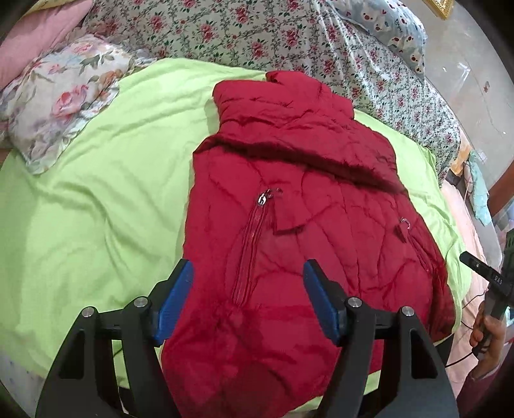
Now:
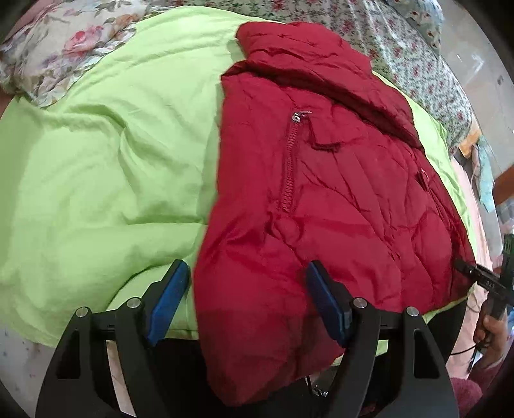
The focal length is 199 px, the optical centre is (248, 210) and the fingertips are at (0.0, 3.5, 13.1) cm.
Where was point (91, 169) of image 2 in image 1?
[83, 251]
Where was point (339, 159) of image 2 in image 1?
[302, 239]
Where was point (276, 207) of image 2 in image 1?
[229, 304]
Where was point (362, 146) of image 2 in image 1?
[332, 215]
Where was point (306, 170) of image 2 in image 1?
[264, 259]
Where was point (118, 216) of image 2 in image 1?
[109, 298]
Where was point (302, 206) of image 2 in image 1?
[255, 298]
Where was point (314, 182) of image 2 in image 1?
[272, 269]
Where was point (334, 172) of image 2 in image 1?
[296, 254]
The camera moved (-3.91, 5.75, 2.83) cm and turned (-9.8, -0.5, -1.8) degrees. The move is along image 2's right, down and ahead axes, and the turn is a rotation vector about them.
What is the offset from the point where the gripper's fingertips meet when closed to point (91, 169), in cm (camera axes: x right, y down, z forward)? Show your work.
In image 1: (83, 251)
Lens distortion: too large to triangulate
Depth by eye ≈ 16.3 cm
Right of the camera ≈ -17.1 cm
Down from the camera ≈ -4.4 cm
From the fingertips = (right, down, depth) - fingertips = (-17.1, -4.4, 16.3) - (0.0, 3.5, 13.1) = (-17.1, -7.9, 3.2) cm
Would closing now pinch that exact spot? no
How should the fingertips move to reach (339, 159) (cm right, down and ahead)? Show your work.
In image 1: (302, 239)
Lens distortion: too large to triangulate
Depth by eye ≈ 21.2 cm
Right of the camera ≈ 10.8 cm
Down from the camera ≈ -6.0 cm
From the fingertips = (right, down, depth) - fingertips = (10.8, -6.0, 21.2) - (0.0, 3.5, 13.1) = (10.8, -9.5, 8.1) cm
Would closing now pinch that exact spot? no
